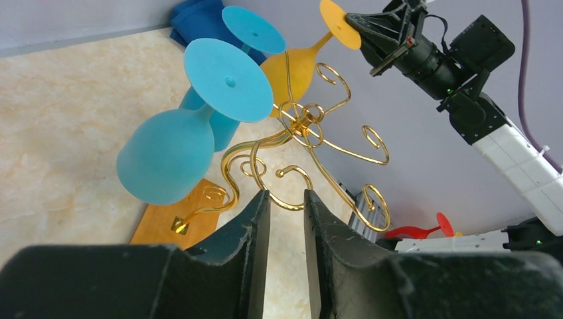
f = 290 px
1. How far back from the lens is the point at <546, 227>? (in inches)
About 17.2 in.
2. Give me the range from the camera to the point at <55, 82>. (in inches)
About 18.9 in.
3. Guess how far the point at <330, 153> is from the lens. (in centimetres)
About 90.2 cm.
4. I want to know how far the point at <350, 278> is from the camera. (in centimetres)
About 4.9 cm.
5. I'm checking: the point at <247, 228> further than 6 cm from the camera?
Yes.
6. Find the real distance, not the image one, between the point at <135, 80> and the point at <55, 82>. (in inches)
About 5.4 in.
